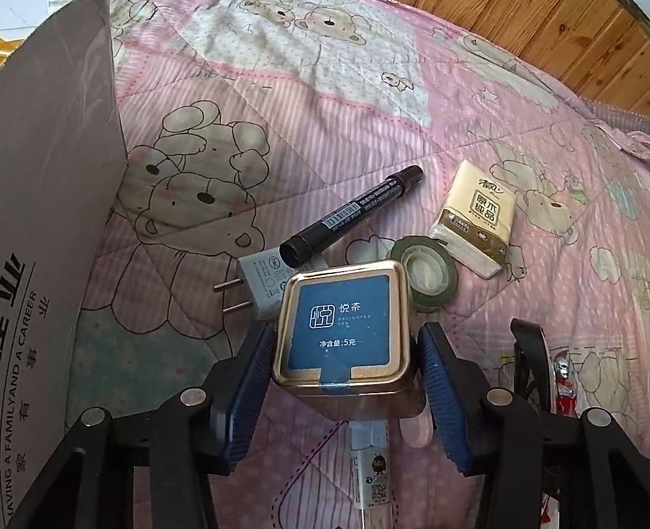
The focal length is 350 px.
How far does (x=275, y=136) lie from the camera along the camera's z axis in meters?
0.228

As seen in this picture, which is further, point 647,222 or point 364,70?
point 647,222

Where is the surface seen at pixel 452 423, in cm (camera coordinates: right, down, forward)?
(3.0, 3.9, 7.6)

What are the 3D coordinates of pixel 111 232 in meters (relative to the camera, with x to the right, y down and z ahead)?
(-0.120, -0.016, 0.170)

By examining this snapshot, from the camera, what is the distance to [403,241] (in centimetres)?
21.4

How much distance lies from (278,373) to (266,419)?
5.9cm

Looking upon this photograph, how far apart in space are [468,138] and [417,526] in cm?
31.1

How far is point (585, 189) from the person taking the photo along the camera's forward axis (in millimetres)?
334

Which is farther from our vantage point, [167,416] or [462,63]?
[462,63]

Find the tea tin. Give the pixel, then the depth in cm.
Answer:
(346, 337), 11.3 cm

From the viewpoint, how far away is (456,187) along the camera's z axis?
8.85 inches

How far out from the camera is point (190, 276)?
17.5 centimetres

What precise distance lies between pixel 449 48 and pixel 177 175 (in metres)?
0.386

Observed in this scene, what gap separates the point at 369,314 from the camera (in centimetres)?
11.5

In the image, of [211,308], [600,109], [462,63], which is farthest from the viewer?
[600,109]

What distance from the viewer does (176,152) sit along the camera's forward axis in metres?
0.202

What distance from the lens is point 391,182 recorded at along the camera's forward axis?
0.217m

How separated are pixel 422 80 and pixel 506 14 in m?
0.226
